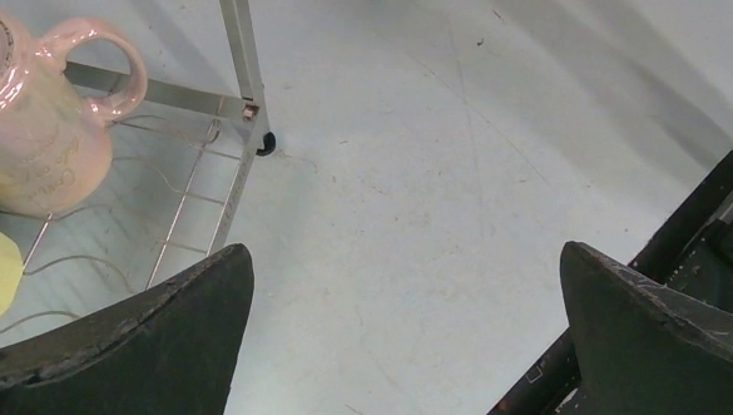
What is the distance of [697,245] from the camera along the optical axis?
463mm

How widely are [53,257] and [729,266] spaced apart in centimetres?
55.6

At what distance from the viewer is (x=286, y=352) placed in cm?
40.3

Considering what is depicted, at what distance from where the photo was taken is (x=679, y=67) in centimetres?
55.5

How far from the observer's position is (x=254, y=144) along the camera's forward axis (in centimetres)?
40.5

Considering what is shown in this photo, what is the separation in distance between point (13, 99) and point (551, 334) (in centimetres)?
39.0

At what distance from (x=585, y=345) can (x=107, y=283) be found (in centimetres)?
37.5

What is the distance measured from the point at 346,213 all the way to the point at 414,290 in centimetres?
8.4

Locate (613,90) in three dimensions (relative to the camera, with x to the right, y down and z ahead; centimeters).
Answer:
(25.4, -12.0, 53.2)

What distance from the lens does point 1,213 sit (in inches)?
15.37

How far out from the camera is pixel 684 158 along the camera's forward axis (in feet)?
1.66

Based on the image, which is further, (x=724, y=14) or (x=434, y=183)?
(x=724, y=14)

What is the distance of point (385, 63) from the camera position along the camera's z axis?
519 mm

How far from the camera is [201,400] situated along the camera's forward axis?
0.12 metres

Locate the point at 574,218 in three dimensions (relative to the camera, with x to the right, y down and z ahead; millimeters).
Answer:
(186, 10, 468)

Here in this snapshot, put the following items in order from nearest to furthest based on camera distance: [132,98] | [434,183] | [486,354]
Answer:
1. [132,98]
2. [486,354]
3. [434,183]

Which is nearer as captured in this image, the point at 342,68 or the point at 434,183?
the point at 434,183

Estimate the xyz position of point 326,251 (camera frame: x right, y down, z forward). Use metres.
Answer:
(-0.031, 0.035, 0.437)

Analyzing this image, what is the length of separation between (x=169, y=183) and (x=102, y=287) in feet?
0.31

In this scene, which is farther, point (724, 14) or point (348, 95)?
point (724, 14)

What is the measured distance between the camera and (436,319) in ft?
1.38

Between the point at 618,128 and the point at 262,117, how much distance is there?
0.34 meters

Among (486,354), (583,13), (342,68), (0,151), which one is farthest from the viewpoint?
(583,13)
